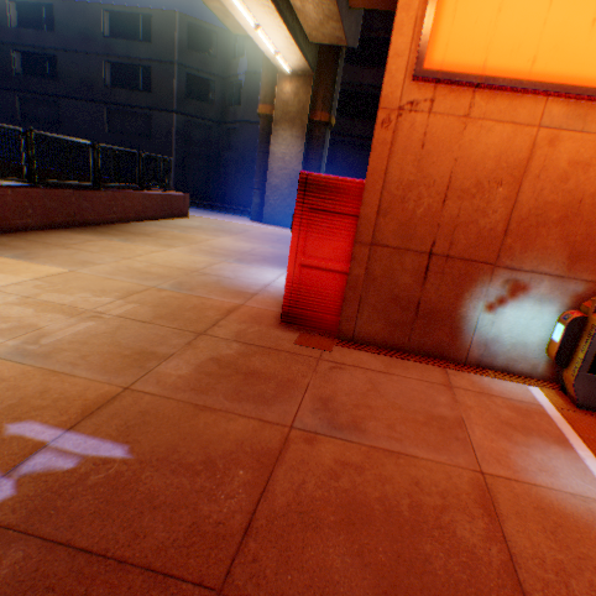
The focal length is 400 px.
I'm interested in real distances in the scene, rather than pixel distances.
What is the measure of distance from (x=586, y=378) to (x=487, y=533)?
2.73 metres

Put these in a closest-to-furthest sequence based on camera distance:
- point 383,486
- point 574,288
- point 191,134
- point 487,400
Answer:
point 383,486, point 487,400, point 574,288, point 191,134

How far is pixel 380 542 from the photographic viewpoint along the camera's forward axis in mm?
2153

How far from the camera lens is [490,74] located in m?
4.19

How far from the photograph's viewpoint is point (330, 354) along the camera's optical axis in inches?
189

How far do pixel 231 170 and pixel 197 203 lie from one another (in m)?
4.22

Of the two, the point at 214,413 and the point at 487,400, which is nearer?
the point at 214,413

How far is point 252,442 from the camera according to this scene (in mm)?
2912

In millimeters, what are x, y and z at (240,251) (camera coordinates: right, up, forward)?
(-1554, 1201, 10984)

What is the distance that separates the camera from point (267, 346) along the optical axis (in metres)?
4.76

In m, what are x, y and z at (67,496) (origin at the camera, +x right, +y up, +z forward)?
(-1.33, -1.15, 2.20)

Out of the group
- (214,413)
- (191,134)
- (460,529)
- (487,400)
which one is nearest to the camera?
(460,529)

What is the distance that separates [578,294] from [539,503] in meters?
2.92

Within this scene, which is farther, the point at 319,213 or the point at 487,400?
the point at 319,213

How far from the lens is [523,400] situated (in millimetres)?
4278

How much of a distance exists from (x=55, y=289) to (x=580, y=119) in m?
6.77

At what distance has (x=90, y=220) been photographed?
37.4 feet

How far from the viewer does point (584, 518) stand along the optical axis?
256 cm

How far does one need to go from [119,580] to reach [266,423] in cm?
156

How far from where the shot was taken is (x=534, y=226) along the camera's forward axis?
15.0 ft

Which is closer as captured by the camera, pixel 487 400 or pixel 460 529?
pixel 460 529

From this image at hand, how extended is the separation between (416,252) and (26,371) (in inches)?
167

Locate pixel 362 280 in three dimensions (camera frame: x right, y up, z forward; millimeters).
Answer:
(837, 204, 5102)
